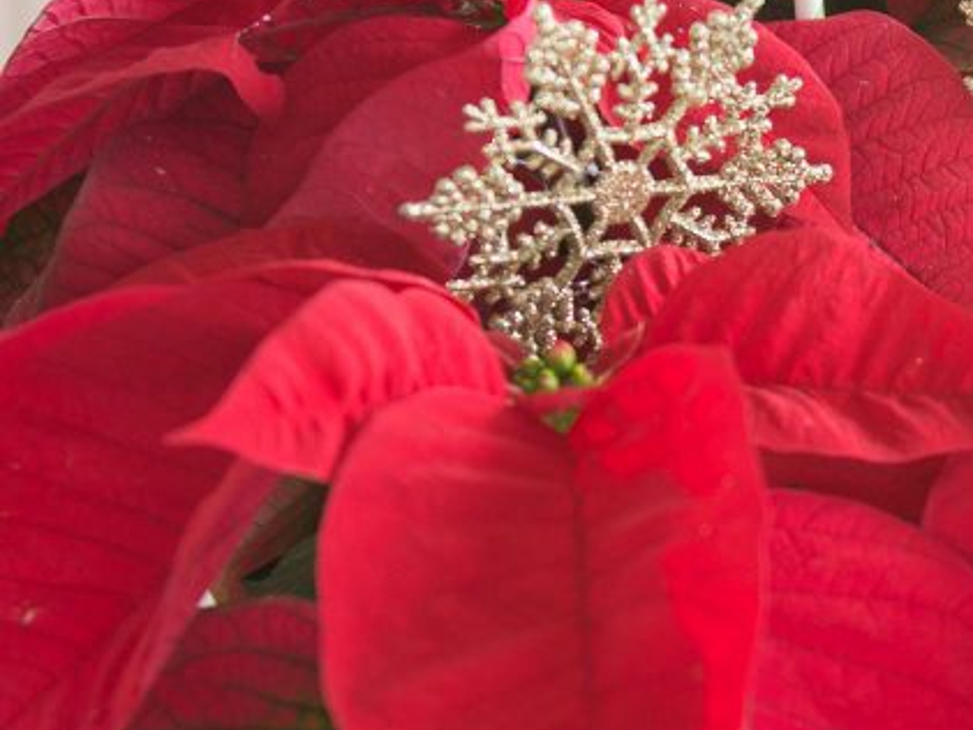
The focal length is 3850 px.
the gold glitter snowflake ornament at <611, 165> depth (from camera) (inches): 31
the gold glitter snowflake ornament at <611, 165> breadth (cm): 8
